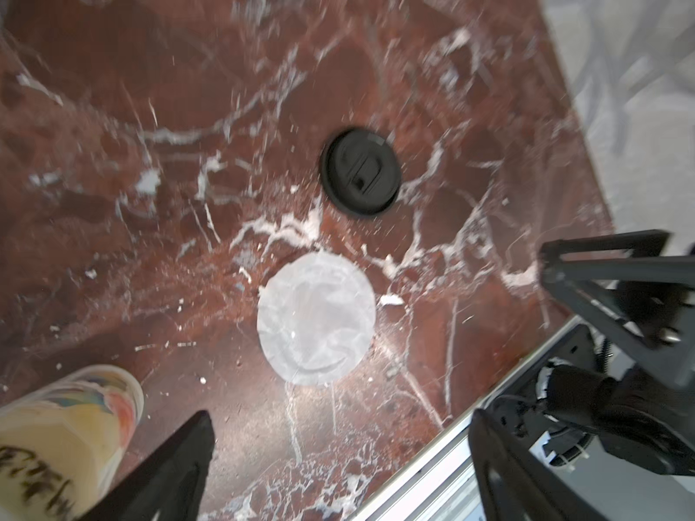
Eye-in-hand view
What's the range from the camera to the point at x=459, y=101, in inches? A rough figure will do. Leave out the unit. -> 14
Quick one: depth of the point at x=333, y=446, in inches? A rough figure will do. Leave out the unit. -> 11
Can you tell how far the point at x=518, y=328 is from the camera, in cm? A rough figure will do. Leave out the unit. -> 38
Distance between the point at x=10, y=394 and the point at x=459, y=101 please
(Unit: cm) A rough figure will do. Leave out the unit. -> 49
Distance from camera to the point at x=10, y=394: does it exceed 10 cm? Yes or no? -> yes
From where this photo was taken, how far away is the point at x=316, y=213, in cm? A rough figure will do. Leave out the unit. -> 29
